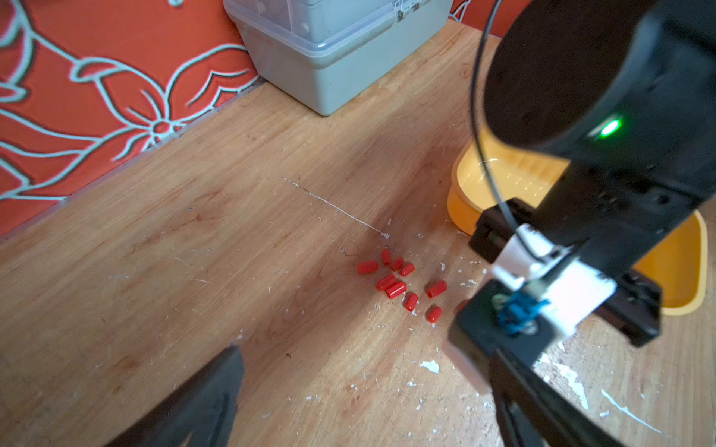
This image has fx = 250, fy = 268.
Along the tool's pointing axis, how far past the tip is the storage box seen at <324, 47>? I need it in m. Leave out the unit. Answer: 0.319
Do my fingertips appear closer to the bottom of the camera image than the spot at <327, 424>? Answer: no
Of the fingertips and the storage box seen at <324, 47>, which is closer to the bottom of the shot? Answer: the fingertips
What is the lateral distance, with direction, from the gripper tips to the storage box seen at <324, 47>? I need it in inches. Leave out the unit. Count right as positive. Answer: -1.9
